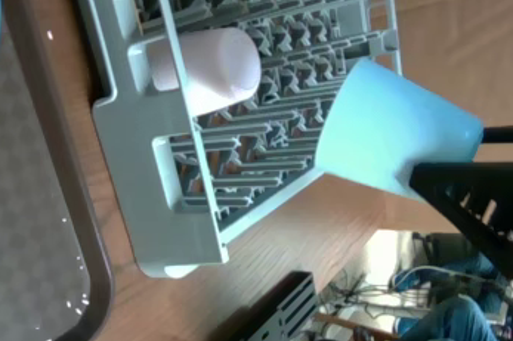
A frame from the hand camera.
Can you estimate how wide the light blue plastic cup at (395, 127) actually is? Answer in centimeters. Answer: 6.9
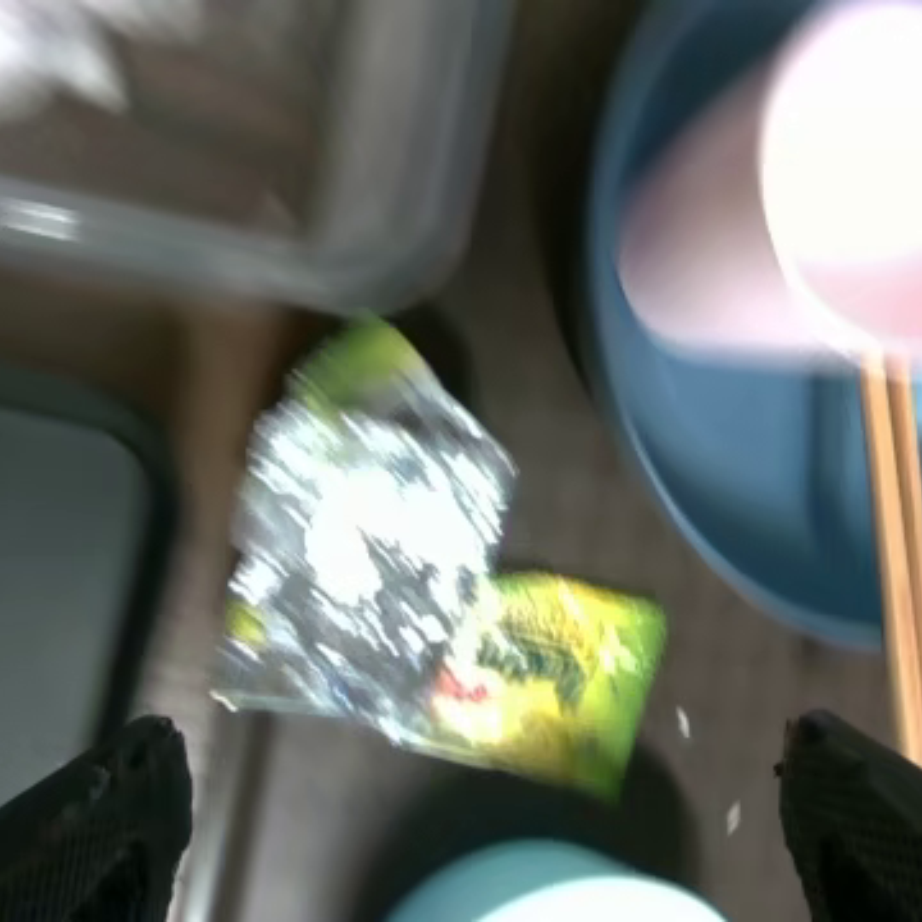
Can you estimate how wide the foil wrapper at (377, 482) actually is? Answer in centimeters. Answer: 6.4
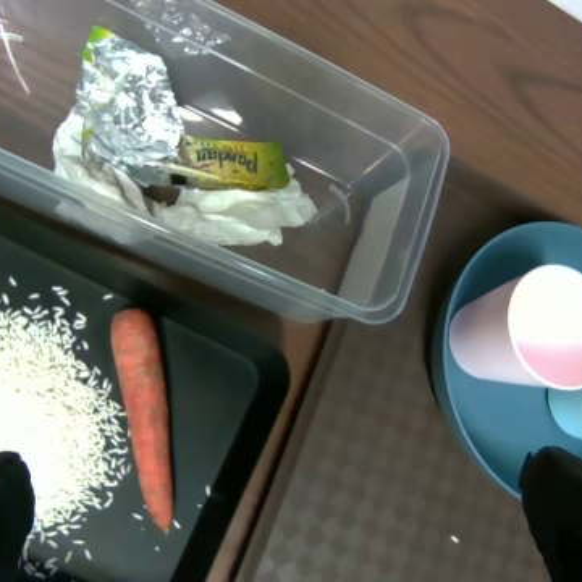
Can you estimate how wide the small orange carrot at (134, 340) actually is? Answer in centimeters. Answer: 2.2
